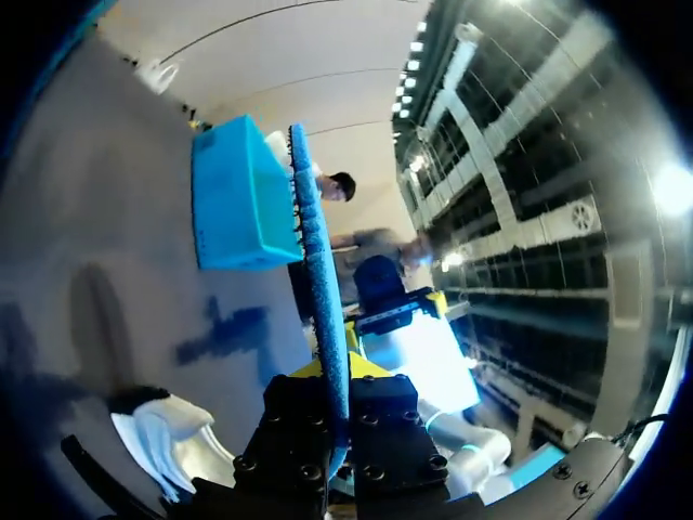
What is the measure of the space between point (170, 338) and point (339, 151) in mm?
2541

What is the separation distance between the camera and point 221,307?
41.9 centimetres

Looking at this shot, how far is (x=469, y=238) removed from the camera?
16.111ft

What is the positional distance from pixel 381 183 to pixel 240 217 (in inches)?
102.77

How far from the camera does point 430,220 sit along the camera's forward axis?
6212 mm

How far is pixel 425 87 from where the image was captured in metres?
4.266

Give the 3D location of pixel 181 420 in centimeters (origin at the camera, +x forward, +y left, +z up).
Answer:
(12.4, 14.1, -13.5)

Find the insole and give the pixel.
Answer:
(322,272)

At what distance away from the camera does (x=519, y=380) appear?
3.660m

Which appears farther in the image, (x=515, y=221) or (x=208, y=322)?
(x=515, y=221)

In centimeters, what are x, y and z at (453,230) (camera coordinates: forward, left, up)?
(543.5, -281.9, 90.4)

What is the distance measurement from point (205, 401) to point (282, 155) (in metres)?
1.803

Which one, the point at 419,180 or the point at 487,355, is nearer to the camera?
the point at 487,355

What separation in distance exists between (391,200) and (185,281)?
2.620m

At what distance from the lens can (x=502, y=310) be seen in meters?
4.259

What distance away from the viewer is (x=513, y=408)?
145.25 inches

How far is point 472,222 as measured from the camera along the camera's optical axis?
467.9cm

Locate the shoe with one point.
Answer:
[166, 432]

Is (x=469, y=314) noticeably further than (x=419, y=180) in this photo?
No
